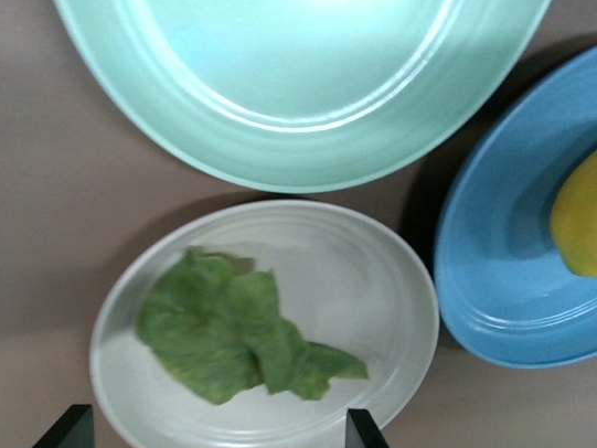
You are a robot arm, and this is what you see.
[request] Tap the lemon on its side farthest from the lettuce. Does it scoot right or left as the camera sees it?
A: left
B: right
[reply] A
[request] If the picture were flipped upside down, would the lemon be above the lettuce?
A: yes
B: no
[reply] B
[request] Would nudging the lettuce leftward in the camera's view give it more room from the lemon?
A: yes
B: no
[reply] A
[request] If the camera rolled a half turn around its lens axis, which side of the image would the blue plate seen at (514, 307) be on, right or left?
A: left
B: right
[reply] A
